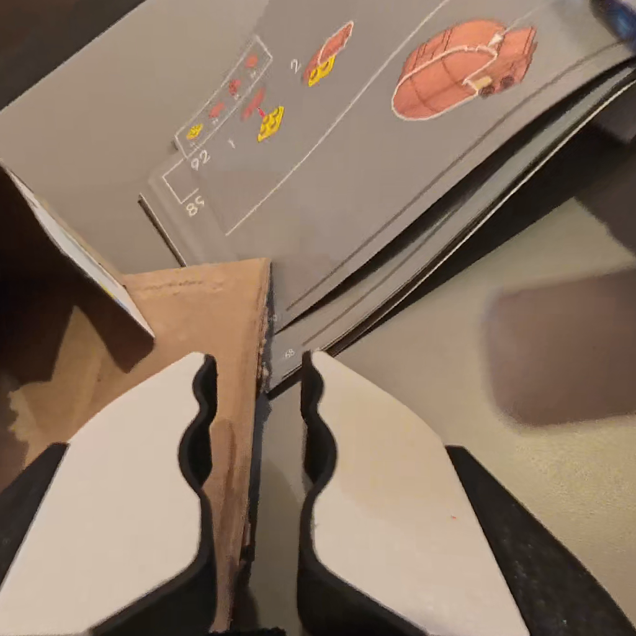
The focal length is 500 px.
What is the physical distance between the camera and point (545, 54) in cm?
17.1

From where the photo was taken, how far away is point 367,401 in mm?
106

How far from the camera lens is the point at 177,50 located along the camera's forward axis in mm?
285

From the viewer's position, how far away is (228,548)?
141 mm

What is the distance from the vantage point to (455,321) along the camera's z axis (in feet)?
0.589

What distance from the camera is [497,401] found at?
164 mm

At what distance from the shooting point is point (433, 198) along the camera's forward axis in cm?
17.6
